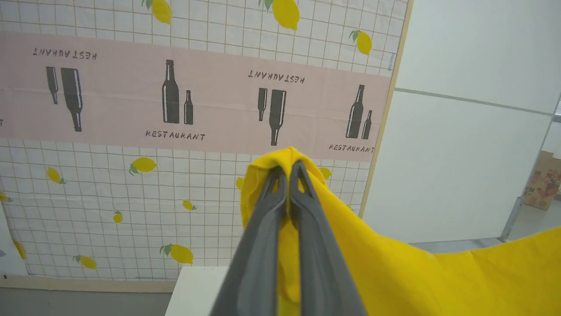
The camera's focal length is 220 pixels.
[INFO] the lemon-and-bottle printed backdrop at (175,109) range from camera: 62.5 cm.
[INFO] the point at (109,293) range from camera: 79.0 cm.
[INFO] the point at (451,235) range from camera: 120.4 cm.
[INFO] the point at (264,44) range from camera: 61.4 cm.
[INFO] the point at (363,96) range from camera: 70.8 cm.
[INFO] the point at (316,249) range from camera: 6.2 cm.
